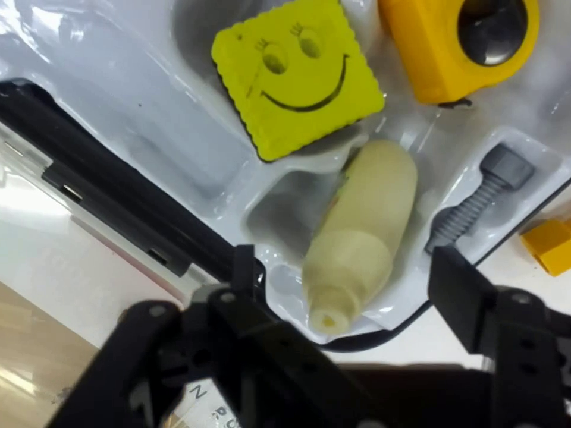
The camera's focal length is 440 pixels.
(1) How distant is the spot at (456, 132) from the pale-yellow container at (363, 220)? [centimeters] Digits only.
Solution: 7.3
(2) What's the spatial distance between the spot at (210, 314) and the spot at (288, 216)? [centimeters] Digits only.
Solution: 11.4
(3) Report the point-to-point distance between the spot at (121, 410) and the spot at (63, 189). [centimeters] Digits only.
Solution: 13.6
